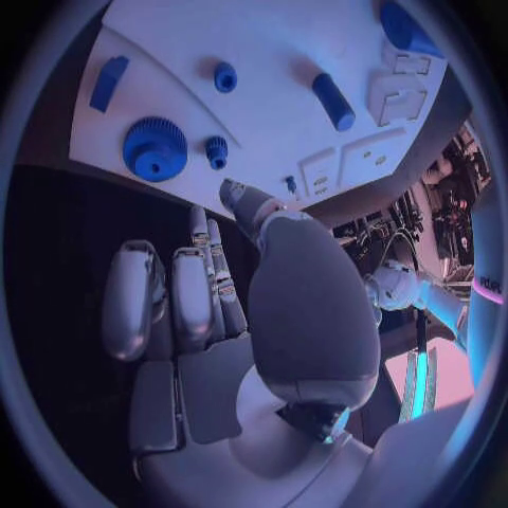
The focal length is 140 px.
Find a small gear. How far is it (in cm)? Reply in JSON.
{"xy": [217, 151], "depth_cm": 11.7}
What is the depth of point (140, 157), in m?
0.08
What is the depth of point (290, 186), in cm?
20.3
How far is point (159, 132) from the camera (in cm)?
8.3
